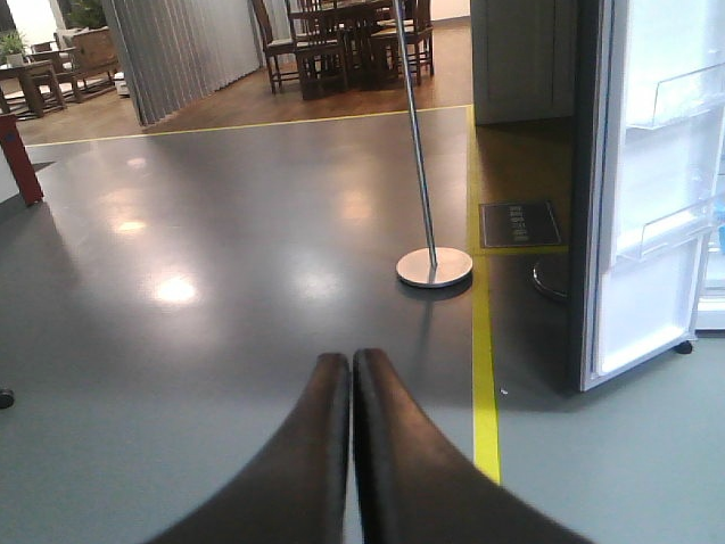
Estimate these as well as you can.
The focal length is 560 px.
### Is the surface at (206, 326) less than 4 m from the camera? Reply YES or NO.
YES.

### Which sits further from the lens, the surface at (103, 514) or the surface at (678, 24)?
surface at (103, 514)

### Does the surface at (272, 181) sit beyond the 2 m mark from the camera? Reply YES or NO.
YES.

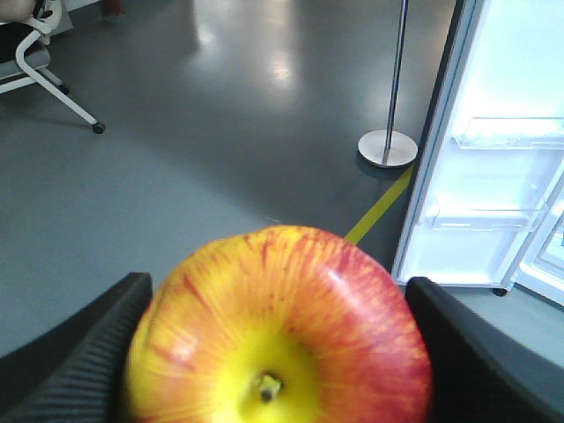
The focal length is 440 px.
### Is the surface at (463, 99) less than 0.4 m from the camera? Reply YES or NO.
NO.

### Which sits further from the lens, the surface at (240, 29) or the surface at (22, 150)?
surface at (240, 29)

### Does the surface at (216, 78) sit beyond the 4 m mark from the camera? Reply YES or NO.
NO.

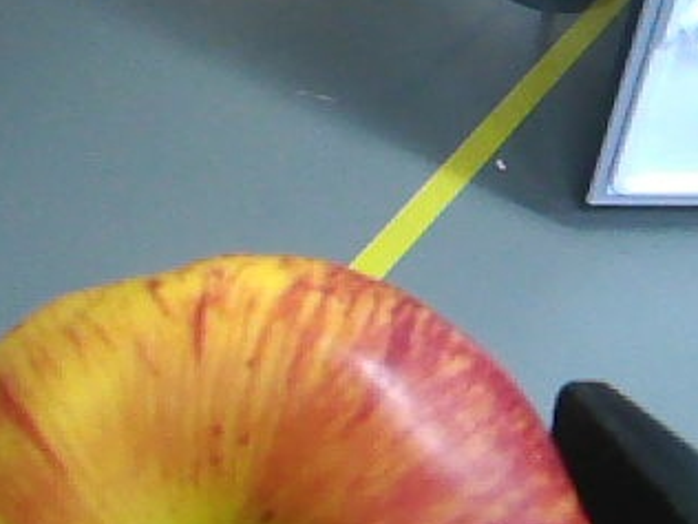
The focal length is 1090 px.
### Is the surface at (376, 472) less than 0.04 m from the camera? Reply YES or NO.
NO.

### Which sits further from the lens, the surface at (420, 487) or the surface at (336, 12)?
surface at (336, 12)

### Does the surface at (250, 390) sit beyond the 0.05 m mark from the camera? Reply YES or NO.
YES.

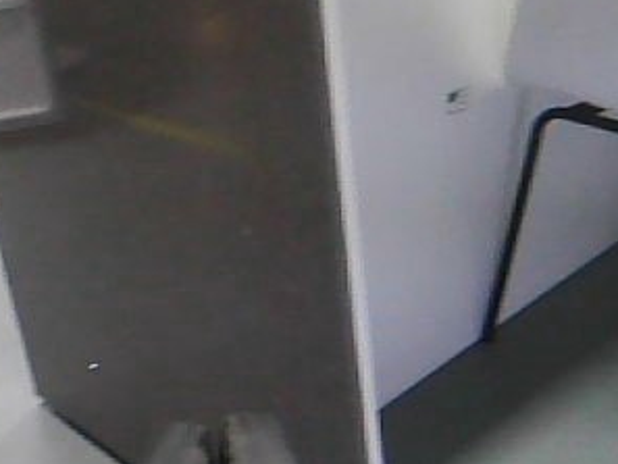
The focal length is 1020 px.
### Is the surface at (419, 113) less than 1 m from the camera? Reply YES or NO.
NO.

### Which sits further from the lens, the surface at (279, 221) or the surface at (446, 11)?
surface at (446, 11)

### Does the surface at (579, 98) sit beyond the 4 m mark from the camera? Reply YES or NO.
NO.

